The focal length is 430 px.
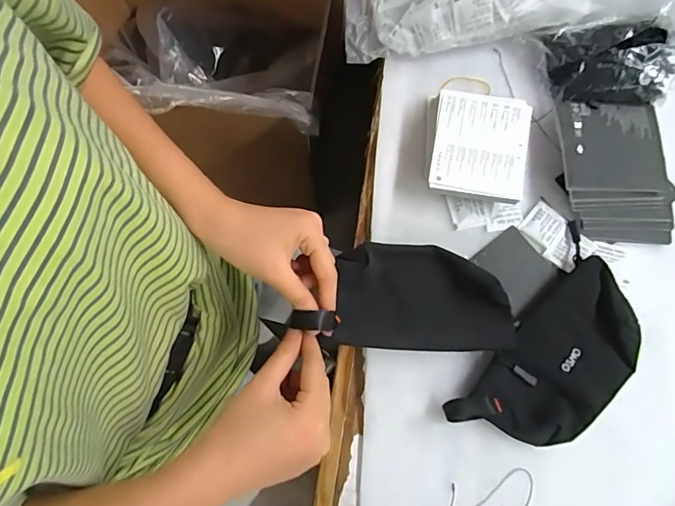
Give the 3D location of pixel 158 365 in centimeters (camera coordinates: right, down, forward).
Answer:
(-13.8, 8.7, 32.9)

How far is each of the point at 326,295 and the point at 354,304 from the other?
0.111ft

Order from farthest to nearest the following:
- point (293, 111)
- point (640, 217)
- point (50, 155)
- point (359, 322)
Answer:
point (293, 111) > point (640, 217) > point (359, 322) > point (50, 155)

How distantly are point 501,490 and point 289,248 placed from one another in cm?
30.8

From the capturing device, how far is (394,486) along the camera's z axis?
41.7 centimetres

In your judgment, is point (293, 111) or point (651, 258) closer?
point (651, 258)

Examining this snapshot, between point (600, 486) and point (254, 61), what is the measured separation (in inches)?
44.37

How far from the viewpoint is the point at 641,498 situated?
426 mm

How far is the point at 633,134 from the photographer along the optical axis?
46.7 cm

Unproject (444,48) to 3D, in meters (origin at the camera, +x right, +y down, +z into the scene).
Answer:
(0.118, -0.229, 0.493)

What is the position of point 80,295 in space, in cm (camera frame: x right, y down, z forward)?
(-14.1, 2.3, 23.2)

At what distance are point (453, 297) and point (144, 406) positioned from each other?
27.9 centimetres

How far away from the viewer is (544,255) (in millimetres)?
465

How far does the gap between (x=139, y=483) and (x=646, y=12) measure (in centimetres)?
64.7

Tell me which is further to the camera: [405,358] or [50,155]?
[405,358]

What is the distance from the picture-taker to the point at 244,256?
12.65 inches

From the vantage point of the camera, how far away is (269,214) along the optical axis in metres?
0.334

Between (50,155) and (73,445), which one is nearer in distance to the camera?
(50,155)

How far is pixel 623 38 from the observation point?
470 mm

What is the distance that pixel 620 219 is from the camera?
465mm

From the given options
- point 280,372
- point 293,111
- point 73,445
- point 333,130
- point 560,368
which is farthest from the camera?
point 333,130

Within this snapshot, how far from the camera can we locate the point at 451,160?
443mm

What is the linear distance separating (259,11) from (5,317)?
1.017m
